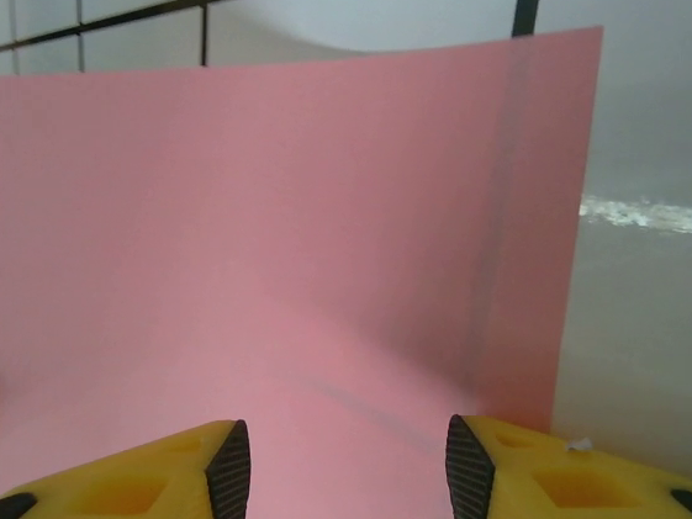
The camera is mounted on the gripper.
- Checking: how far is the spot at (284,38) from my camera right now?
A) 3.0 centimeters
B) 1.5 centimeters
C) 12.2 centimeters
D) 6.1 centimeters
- C
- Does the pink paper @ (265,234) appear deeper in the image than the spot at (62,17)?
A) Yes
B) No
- B
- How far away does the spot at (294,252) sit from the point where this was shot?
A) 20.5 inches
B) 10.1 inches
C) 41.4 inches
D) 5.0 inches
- D
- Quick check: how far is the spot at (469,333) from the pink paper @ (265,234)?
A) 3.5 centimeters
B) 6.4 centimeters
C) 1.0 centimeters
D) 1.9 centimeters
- B
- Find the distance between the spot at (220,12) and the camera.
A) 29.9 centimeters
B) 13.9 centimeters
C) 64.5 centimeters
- B
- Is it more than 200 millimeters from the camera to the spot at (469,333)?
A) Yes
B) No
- B
